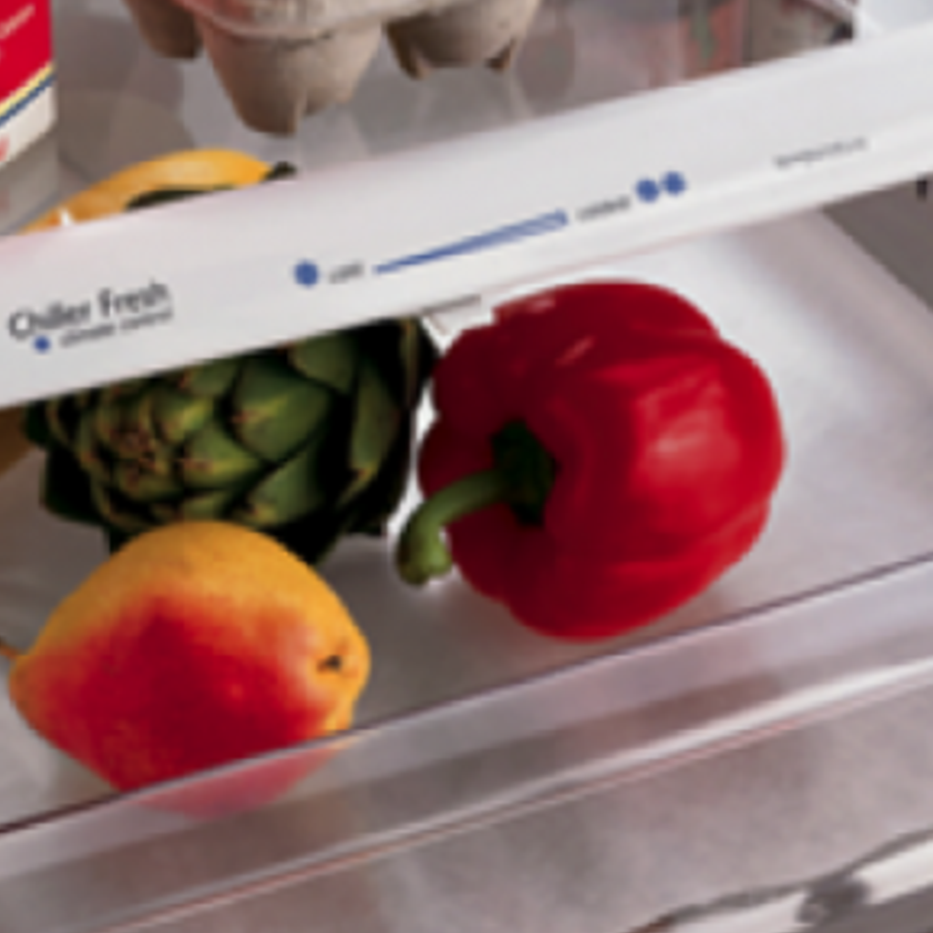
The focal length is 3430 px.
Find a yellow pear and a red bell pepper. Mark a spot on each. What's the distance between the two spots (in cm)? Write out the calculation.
Yellow pear: at (192, 660), depth ≈ 80.3 cm
Red bell pepper: at (595, 460), depth ≈ 86.2 cm
Gap in the image plane ≈ 10.3 cm
Depth gap = 86.2 - 80.3 = 5.9 cm
Total distance = sqrt(gap in the image plane^2 + depth gap^2) = sqrt(10.3^2 + 5.9^2) = 11.9 cm
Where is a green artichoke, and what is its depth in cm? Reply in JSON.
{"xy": [246, 440], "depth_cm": 83.4}
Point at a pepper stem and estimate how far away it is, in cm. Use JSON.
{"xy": [472, 495], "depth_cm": 86.7}
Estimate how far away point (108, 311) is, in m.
0.769
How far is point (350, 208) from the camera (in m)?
0.792
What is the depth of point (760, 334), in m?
1.005
